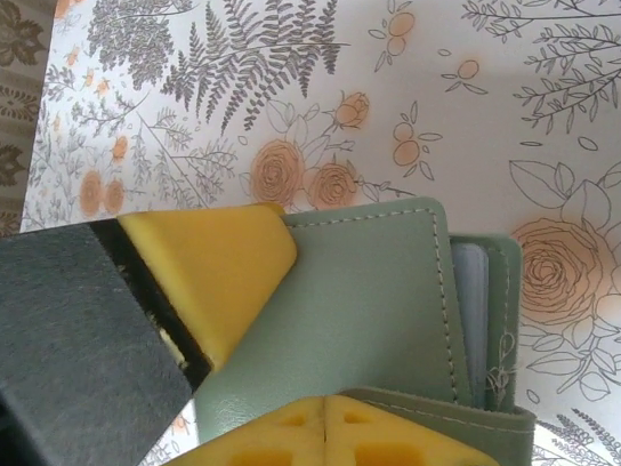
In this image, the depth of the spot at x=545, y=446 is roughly 0.16 m.
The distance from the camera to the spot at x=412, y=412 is 0.09 m.
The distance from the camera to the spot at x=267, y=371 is 0.11 m.
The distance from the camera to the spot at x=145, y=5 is 0.35 m.
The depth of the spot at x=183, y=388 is 0.08 m.
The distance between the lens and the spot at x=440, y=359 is 0.09 m.
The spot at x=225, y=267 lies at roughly 0.09 m from the camera.
